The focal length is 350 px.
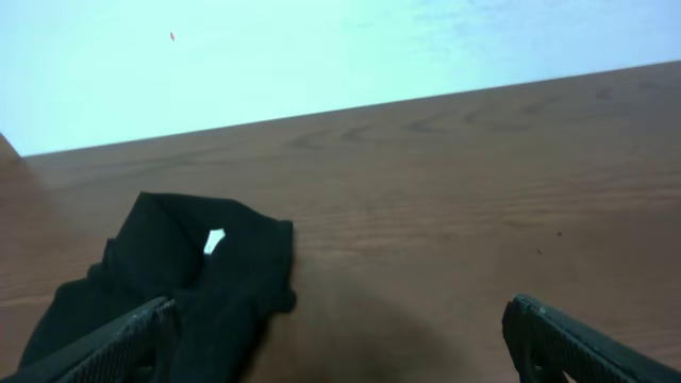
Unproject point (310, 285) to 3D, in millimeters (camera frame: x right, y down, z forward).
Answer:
(-33, 95, 351)

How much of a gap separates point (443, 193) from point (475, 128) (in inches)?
6.85

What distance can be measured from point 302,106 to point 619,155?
0.50 m

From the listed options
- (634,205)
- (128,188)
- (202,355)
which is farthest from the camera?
(128,188)

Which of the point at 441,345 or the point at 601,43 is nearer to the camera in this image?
the point at 441,345

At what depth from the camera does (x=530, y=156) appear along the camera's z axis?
479mm

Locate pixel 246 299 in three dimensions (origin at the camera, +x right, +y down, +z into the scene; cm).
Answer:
(-8.1, 9.1, 29.0)

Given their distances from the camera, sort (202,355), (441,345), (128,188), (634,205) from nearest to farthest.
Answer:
(202,355) → (441,345) → (634,205) → (128,188)

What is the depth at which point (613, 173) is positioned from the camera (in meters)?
0.43

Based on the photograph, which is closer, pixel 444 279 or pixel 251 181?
pixel 444 279

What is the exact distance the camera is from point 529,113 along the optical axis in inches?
22.47

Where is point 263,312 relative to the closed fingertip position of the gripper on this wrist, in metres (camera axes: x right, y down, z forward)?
(-0.068, 0.070, 0.203)

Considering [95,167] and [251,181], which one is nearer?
[251,181]

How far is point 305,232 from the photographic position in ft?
1.35

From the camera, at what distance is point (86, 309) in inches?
11.15

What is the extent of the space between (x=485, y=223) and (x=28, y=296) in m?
0.52

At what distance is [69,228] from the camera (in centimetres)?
46.4

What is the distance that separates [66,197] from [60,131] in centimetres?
18.2

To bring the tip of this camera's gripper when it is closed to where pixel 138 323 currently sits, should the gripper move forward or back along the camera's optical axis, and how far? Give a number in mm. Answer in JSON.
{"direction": "back", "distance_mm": 19}

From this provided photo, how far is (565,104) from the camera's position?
1.903 ft

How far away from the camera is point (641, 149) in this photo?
1.528 ft

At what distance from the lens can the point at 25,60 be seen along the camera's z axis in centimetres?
54.7

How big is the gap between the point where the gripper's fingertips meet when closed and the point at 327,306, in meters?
0.25

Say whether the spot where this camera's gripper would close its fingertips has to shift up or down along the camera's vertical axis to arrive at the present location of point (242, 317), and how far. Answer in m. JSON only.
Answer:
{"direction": "down", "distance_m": 0.069}

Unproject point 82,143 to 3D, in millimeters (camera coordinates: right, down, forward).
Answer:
(-489, -92, 642)

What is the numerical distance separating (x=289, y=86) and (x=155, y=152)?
0.26 meters

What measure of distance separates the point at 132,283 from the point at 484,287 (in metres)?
0.32
